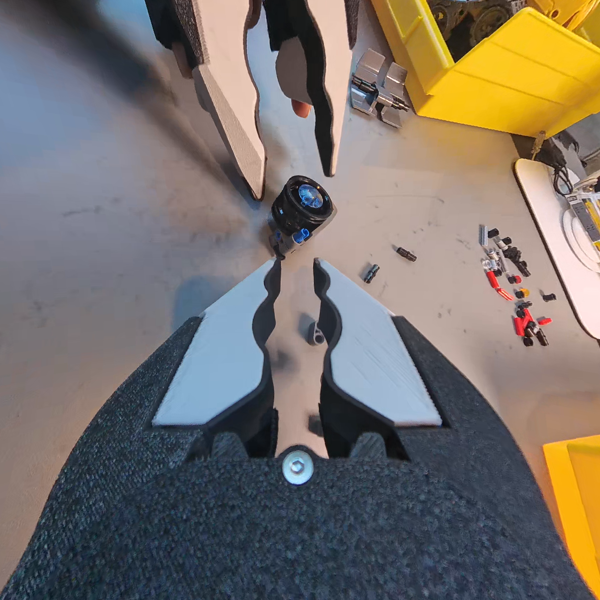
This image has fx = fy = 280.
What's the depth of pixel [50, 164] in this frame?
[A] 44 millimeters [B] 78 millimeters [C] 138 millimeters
[C]
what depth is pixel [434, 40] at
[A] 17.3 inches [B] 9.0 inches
[B]
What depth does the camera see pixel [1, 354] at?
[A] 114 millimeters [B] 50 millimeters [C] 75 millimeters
[A]
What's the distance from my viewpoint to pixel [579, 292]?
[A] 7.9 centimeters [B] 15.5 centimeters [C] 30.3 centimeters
[C]
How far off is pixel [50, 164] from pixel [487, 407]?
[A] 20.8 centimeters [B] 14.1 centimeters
[A]
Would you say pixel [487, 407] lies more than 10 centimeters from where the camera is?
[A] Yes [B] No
[B]
